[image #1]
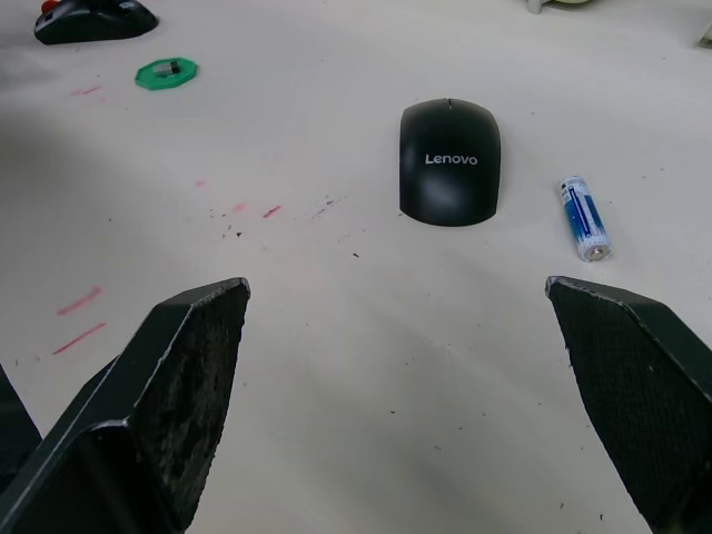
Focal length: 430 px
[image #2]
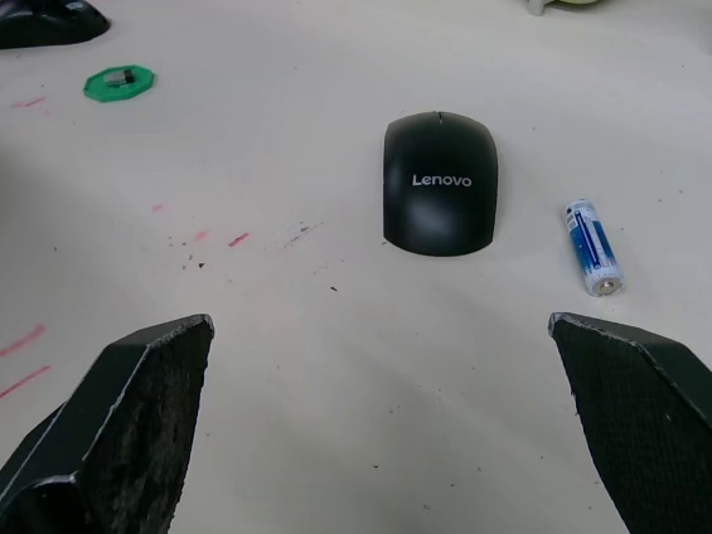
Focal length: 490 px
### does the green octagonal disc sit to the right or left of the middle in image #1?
Left.

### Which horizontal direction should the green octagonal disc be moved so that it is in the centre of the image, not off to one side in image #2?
Right.

